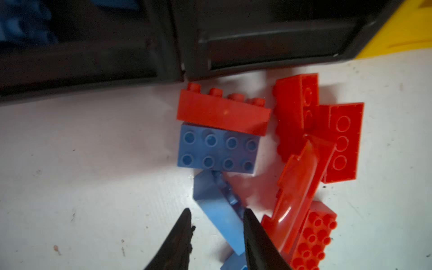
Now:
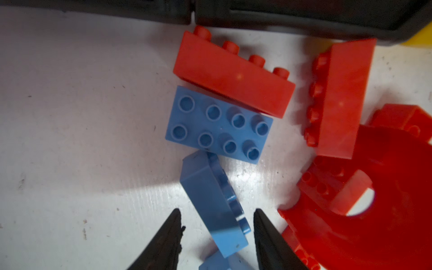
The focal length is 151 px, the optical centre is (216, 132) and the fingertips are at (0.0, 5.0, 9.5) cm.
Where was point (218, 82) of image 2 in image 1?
[210, 119]
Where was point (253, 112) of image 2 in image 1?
[242, 134]
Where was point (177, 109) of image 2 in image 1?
[183, 143]
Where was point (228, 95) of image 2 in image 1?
[219, 127]
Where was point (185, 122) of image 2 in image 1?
[190, 151]
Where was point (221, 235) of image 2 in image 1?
[232, 236]
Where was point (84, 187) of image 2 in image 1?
[118, 213]
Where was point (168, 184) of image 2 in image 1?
[184, 201]
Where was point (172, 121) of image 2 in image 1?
[180, 152]
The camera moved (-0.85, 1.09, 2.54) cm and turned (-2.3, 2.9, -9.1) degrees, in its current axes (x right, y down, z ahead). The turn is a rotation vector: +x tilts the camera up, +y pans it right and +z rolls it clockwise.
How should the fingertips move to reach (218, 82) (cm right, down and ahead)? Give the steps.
In image 1: (210, 119)
Lens distortion: small
Corrected for the turn = (210, 119) rotated by (2.3, -2.9, 9.1) degrees = (205, 111)
Parallax in y = 111 − 82 = 29 px
Pixels from centre = 111 − 132 = -21 px
Depth = (focal length × move down − pixels from centre × move ahead) ÷ parallax = (151 × 1.09 − (-21) × 2.54) ÷ 29 = (164.59 − (-53.34)) ÷ 29 = 217.93 ÷ 29 = 7.5 cm
Right of the camera ≈ 0.1 cm
Down from the camera ≈ -2.3 cm
From the fingertips = (right, down, depth) − fingertips = (0.1, -2.3, 7.5) − (0.0, 5.0, 9.5) = (0.1, -7.3, -2.0) cm
Is that point where the fingertips would close? no
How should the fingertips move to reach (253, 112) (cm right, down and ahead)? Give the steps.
In image 1: (242, 134)
Lens distortion: small
Corrected for the turn = (242, 134) rotated by (2.3, -2.9, 9.1) degrees = (234, 131)
Parallax in x = 234 − 253 = -19 px
Pixels from centre = 234 − 216 = 18 px
Depth = (focal length × move right − pixels from centre × move ahead) ÷ parallax = (151 × (-0.85) − 18 × 2.54) ÷ (-19) = (-128.35 − 45.72) ÷ (-19) = -174.07 ÷ (-19) = 9.2 cm
Right of the camera = (x − centre x) × depth ÷ focal length = (253 − 216) × 9.2 ÷ 151 = 2.3 cm
Down from the camera = (y − centre y) × depth ÷ focal length = (112 − 132) × 9.2 ÷ 151 = -1.2 cm
From the fingertips = (right, down, depth) − fingertips = (2.3, -1.2, 9.2) − (0.0, 5.0, 9.5) = (2.3, -6.2, -0.3) cm
Is that point where the fingertips would close? no
